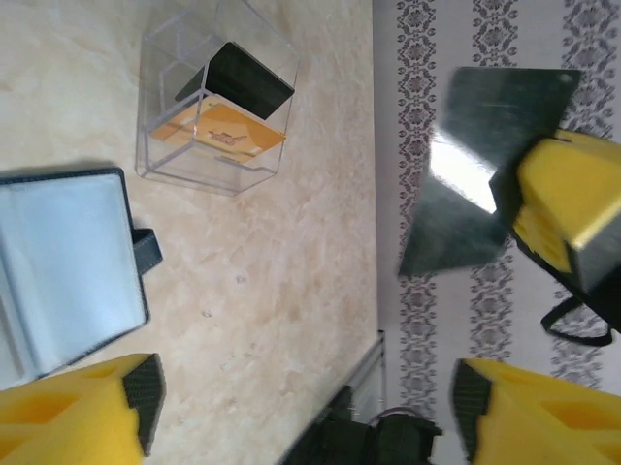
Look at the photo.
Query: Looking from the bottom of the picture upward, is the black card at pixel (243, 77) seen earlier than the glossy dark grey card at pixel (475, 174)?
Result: no
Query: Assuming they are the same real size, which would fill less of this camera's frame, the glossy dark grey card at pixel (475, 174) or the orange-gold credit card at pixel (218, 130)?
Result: the orange-gold credit card
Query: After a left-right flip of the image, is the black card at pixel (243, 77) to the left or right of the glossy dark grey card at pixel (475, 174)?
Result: right
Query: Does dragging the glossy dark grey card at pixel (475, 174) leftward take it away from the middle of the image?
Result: no
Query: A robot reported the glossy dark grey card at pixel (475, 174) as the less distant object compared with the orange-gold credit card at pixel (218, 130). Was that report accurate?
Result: yes
